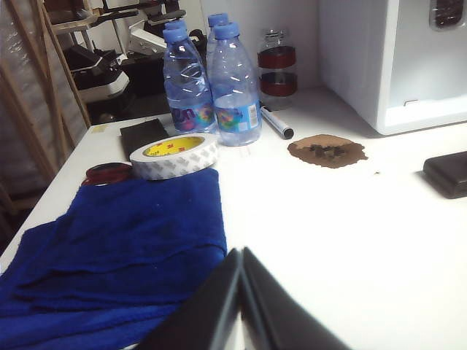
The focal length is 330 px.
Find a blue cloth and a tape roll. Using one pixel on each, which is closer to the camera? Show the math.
Blue cloth: pixel (135, 244), depth ≈ 30.4 cm
Tape roll: pixel (172, 157), depth ≈ 39.6 cm
Comparison: 30.4 < 39.6
Answer: blue cloth
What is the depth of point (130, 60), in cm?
289.3
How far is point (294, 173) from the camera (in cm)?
41.4
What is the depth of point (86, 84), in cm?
222.9
